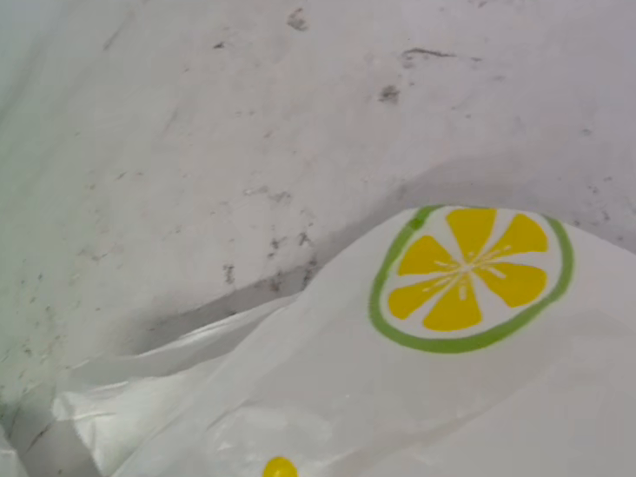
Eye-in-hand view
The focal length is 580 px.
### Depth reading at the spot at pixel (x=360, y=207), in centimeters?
23.6 centimeters

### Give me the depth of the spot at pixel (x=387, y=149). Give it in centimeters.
23.7 centimeters

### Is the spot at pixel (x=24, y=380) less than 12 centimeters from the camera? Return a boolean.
false

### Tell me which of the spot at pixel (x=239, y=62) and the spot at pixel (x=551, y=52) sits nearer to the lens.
the spot at pixel (x=551, y=52)

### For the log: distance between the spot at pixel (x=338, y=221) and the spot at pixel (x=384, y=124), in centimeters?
4.1 centimeters

